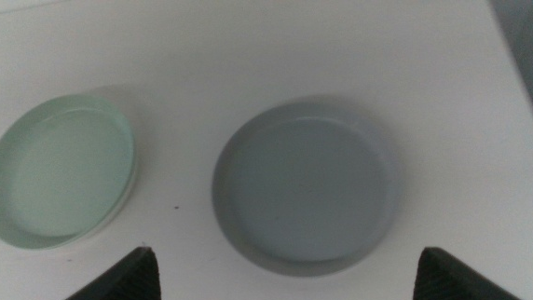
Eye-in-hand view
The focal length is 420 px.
(1) Need to know: does aligning with the white bowl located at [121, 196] require a leftward move of the jaws? (yes/no)
Solution: Yes.
